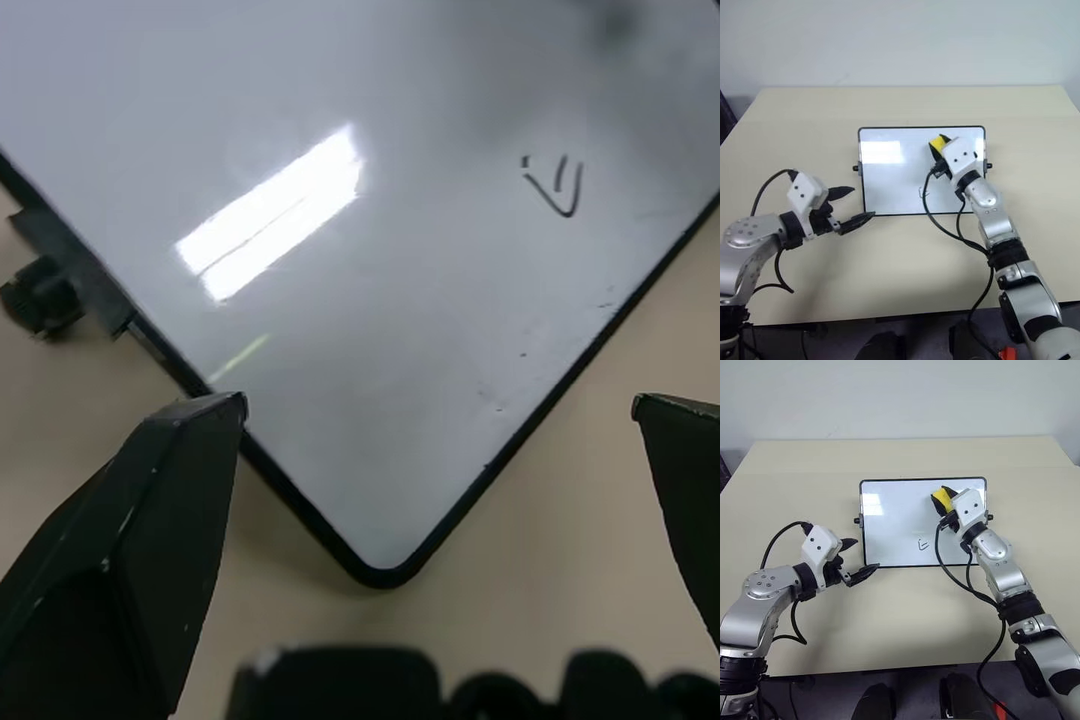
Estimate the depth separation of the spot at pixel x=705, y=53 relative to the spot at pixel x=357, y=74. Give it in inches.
2.6 inches
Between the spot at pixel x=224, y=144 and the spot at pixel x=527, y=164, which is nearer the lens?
The spot at pixel x=224, y=144
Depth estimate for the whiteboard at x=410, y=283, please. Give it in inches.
6.6 inches
